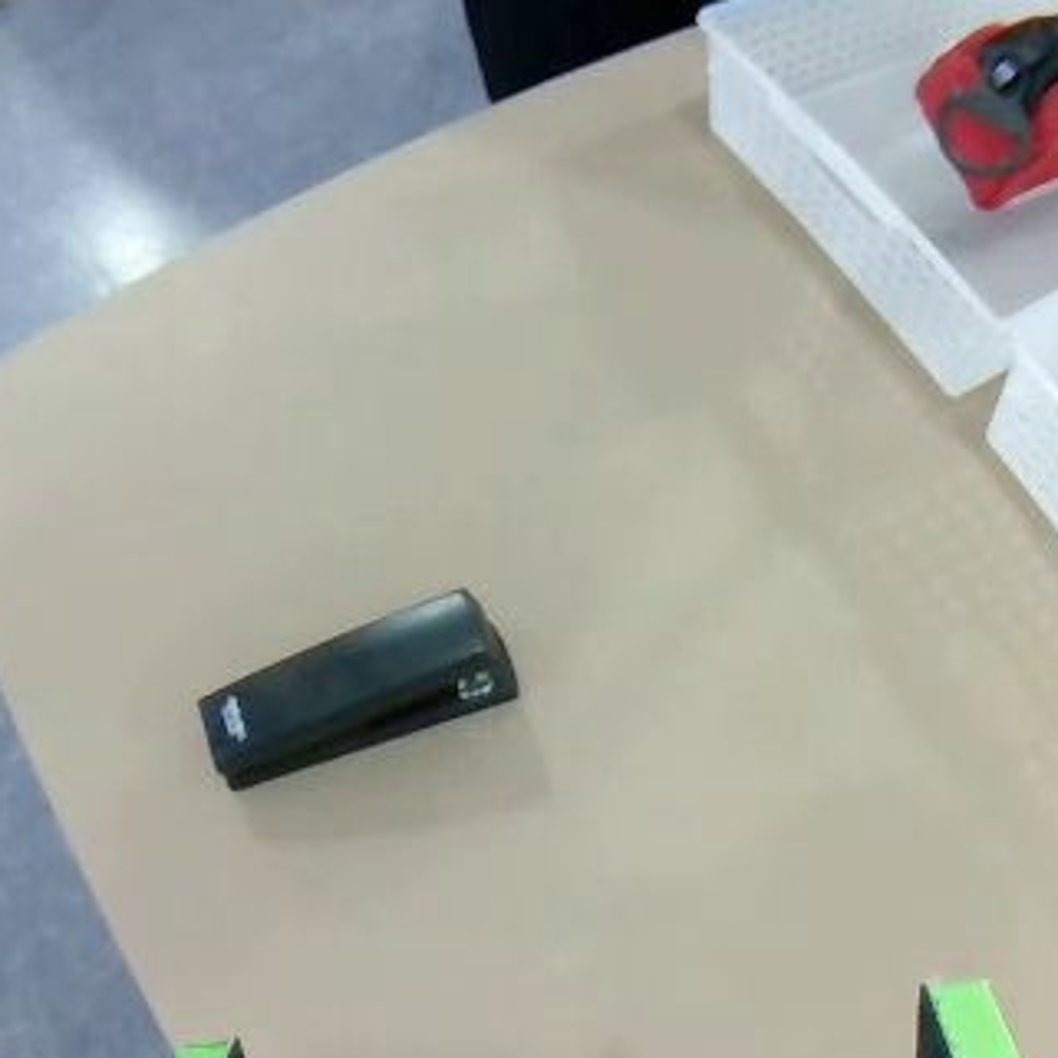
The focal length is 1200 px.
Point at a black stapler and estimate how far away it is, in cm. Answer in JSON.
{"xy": [430, 667], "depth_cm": 42.6}
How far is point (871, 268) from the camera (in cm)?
49.6
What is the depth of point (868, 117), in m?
0.56
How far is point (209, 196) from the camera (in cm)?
171.0
